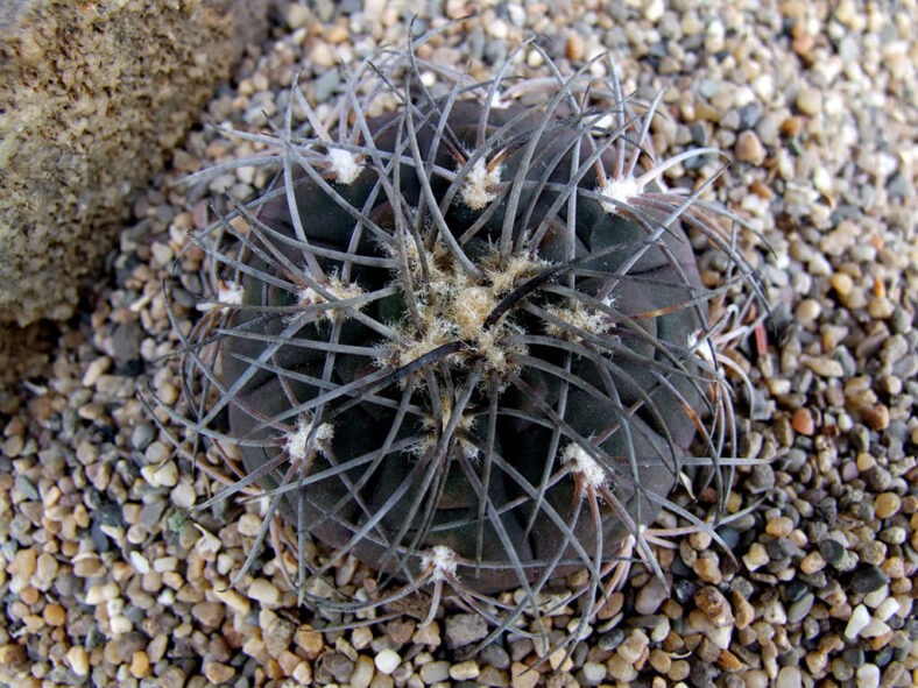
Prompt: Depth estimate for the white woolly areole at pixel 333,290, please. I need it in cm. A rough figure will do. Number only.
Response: 22

